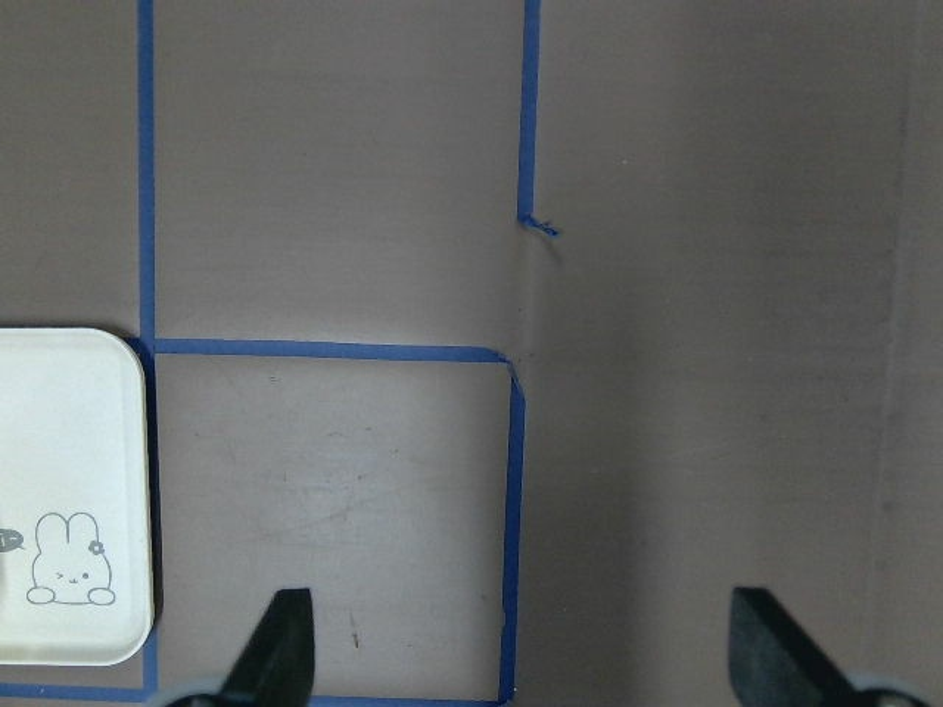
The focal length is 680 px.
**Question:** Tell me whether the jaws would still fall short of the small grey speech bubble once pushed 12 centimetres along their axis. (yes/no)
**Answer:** yes

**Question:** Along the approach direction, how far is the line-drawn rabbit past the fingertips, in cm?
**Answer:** 27.8

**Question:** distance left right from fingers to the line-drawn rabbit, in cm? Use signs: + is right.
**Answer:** -28.3

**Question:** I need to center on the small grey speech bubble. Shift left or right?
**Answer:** left

